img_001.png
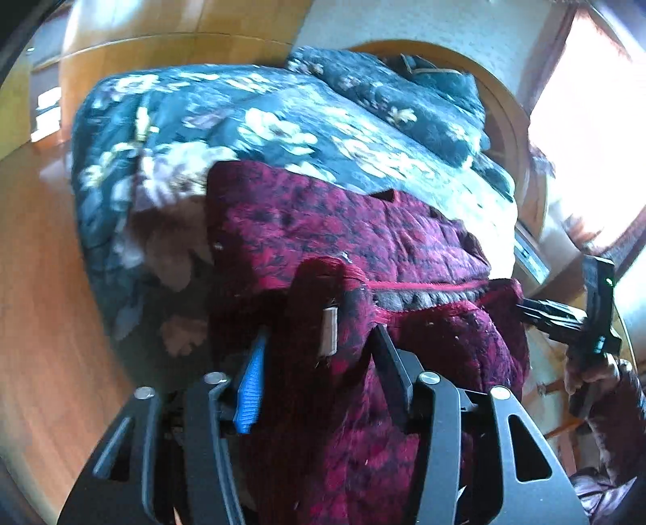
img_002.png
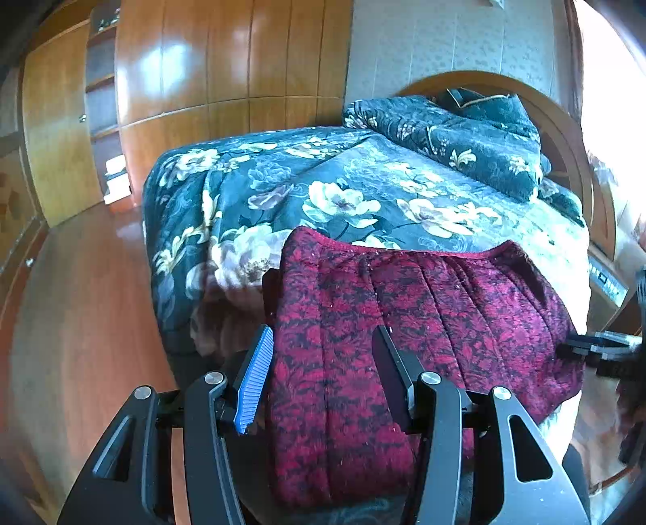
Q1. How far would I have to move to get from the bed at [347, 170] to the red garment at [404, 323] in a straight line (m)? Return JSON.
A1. {"value_m": 0.594}

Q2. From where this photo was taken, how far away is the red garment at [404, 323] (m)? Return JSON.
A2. {"value_m": 0.209}

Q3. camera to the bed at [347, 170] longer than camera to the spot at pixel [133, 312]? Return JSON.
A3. {"value": false}

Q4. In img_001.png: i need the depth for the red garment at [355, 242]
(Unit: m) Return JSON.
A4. {"value_m": 0.226}

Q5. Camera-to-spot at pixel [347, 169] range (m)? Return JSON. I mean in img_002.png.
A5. {"value_m": 0.699}

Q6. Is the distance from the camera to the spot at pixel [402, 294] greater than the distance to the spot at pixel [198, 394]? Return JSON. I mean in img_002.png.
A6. {"value": true}

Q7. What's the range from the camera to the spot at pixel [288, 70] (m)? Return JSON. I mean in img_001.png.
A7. {"value_m": 1.072}

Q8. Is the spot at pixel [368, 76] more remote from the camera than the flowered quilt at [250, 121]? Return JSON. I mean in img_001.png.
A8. {"value": true}

